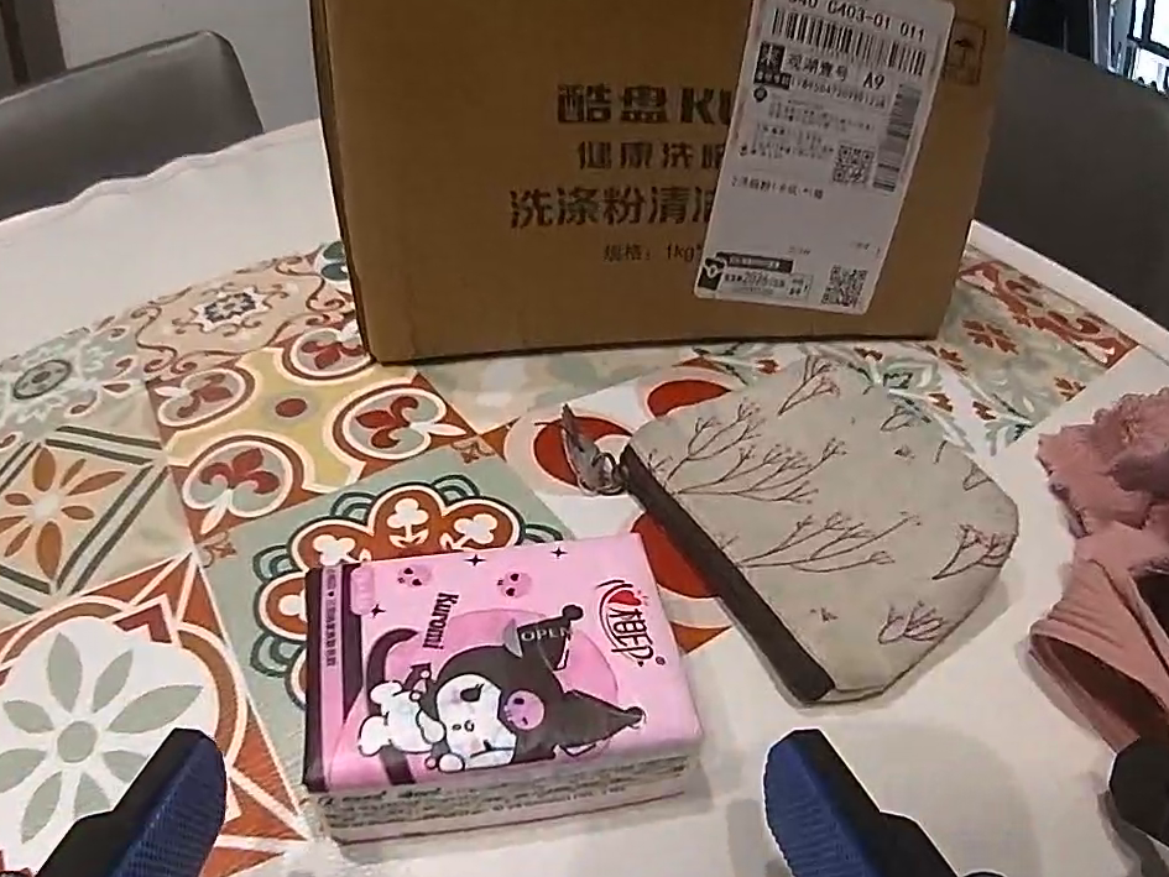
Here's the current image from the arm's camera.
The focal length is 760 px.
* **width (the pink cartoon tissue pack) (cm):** 6.9
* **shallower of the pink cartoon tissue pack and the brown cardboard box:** pink cartoon tissue pack
